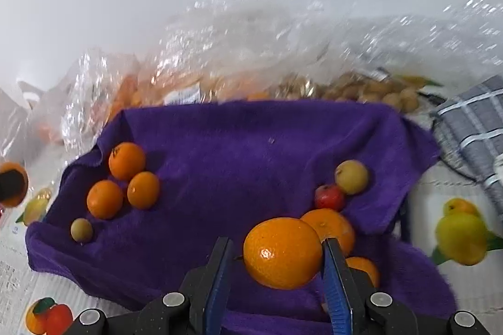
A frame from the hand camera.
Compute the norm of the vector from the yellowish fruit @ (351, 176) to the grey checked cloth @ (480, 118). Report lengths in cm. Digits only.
14.4
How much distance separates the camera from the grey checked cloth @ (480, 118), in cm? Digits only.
21.4
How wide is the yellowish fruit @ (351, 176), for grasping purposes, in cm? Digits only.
2.7
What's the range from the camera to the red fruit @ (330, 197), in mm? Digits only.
207
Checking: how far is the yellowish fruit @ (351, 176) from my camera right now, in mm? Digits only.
211
